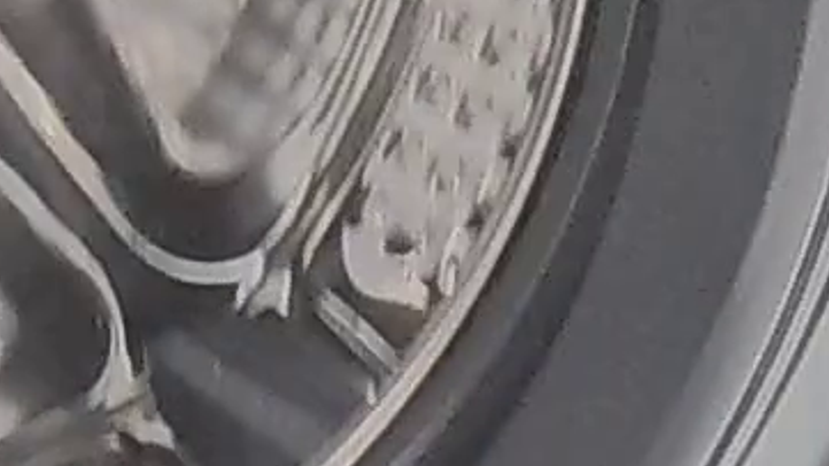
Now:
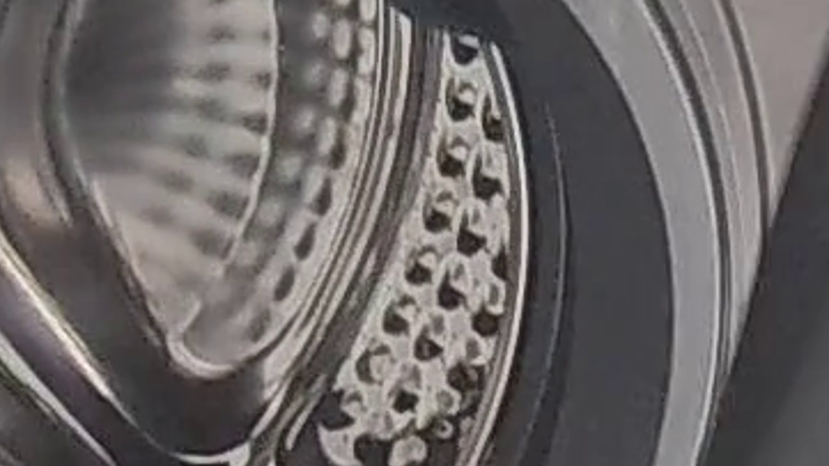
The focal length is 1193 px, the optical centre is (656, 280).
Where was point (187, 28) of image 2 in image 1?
out of view
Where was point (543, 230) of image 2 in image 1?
out of view
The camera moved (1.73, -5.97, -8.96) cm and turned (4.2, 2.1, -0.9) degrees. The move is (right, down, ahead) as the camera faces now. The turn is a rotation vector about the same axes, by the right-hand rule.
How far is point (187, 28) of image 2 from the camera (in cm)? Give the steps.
Match in image 1: out of view, so can't triangulate
Depth by eye: about 49.7 cm
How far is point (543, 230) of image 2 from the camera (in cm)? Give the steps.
Match in image 1: out of view, so can't triangulate
Depth by eye: about 34.3 cm
